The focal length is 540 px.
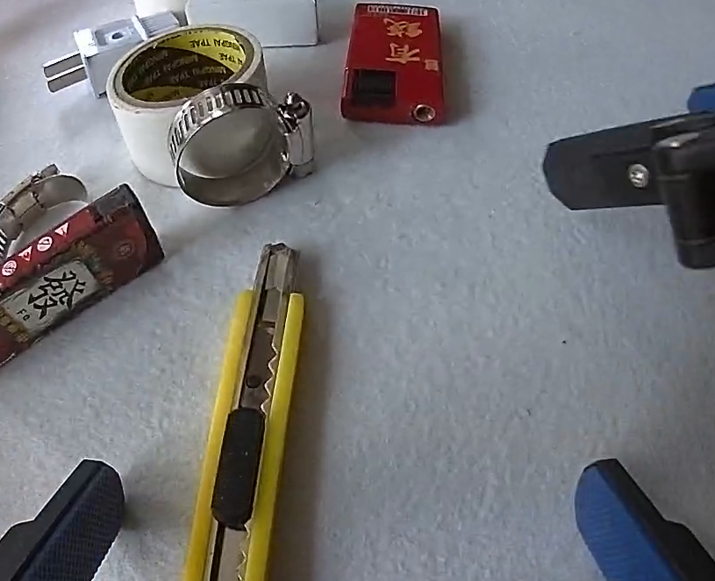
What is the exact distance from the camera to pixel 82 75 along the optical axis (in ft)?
0.58

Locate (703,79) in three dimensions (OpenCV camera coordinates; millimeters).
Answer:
(164, -102, 203)

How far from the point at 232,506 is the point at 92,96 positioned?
0.17 meters

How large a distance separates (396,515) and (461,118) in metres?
0.13

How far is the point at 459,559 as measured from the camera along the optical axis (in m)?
0.10

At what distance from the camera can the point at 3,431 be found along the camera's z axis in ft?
0.38

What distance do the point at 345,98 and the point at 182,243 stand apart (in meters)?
0.07

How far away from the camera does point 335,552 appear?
0.340 ft

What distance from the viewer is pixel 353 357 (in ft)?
0.42

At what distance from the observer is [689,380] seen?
12.4 cm

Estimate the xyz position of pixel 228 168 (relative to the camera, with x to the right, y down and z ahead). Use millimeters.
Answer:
(-35, -33, 142)

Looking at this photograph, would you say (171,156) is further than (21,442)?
Yes

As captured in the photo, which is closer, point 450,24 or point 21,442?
point 21,442

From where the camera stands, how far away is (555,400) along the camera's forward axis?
0.401ft

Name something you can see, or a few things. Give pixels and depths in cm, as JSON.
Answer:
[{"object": "dark red card box", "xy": [45, 293], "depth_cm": 11.9}, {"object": "yellow utility knife", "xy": [235, 494], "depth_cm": 10.0}, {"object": "yellow-cored tape roll", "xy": [178, 84], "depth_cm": 16.9}, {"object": "white plug", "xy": [97, 53], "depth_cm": 17.0}, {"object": "red flat box", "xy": [394, 62], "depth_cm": 17.4}]

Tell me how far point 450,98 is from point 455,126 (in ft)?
0.05

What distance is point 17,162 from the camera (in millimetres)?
166

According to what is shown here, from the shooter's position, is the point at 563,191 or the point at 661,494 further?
the point at 563,191
